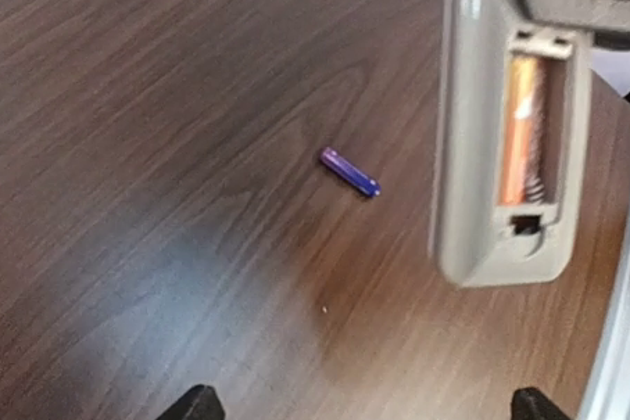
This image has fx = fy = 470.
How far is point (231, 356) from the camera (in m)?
0.224
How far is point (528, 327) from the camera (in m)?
0.297
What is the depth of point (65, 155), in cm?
24.0
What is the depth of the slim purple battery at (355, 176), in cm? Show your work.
Actual size ≈ 4.4 cm
Opposite edges: (322, 152), (378, 194)
Size in the image = √((378 - 322)² + (194 - 152)²) = 70 px
Distance = focal length × actual size / size in the image = 470 × 4.4 / 70 = 29.5 cm
